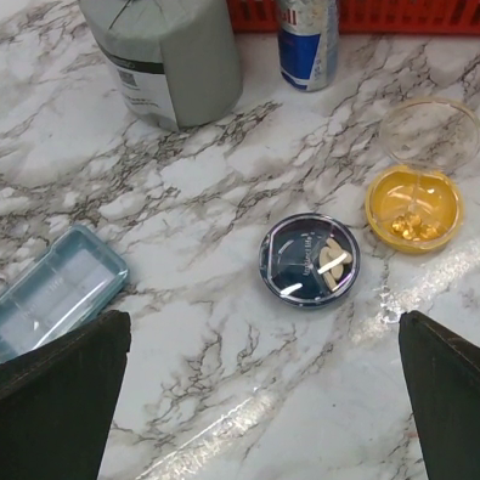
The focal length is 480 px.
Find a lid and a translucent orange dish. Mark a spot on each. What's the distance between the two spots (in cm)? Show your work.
Lid: pixel (309, 254), depth ~ 35.7 cm
Translucent orange dish: pixel (414, 208), depth ~ 37.4 cm
Gap in the image plane ~ 9.2 cm
Depth gap = 37.4 - 35.7 = 1.7 cm
Straight-line distance = sqrt(gap in the image plane**2 + depth gap**2) = sqrt(9.2**2 + 1.7**2) = 9.4 cm
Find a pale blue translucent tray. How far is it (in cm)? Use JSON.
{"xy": [60, 293], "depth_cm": 36.3}
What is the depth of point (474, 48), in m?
0.442
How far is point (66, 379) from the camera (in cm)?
10.6
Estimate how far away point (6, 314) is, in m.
0.358
